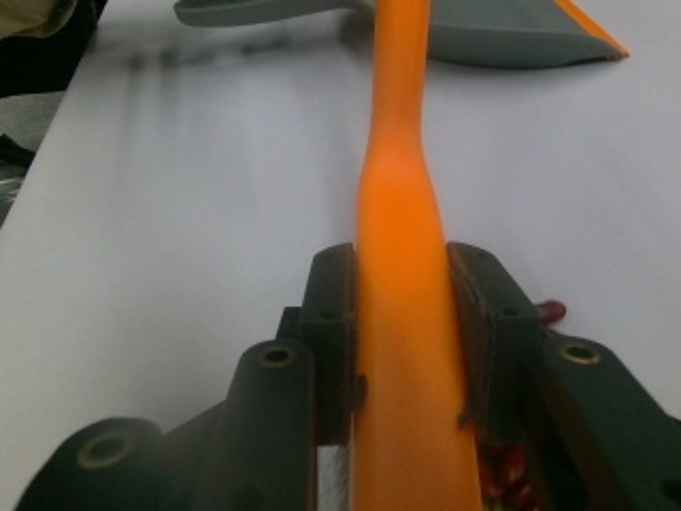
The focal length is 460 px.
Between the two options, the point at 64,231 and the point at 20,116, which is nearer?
the point at 64,231

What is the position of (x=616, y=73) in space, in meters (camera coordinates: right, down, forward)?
(0.155, -0.103, 0.252)

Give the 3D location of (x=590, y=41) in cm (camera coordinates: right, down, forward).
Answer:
(13.8, -11.8, 24.8)

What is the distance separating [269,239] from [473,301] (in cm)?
14.0

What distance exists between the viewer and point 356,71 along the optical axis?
0.285 meters

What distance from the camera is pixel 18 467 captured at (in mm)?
157

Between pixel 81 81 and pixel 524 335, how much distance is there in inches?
13.46

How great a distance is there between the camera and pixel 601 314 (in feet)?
0.534

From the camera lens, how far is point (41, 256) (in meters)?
0.217

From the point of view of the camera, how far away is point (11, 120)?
1.396 meters

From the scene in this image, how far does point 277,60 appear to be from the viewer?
0.304m

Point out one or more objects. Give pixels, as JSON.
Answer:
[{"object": "brush", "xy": [399, 320]}]

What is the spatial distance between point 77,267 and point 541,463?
0.681ft

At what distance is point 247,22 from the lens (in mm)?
282

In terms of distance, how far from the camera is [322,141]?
24.5 cm

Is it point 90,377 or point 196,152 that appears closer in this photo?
point 90,377

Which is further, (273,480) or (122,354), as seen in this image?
(122,354)

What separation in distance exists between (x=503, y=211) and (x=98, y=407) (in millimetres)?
175
